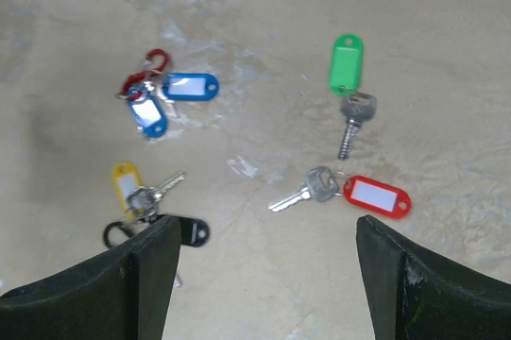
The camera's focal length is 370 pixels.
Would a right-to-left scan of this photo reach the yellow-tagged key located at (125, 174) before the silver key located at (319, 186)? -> no
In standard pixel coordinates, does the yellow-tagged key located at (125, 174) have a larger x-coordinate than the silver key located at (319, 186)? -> no
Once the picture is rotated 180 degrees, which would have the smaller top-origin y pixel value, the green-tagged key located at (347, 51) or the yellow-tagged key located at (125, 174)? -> the yellow-tagged key
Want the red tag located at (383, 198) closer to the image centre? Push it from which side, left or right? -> right
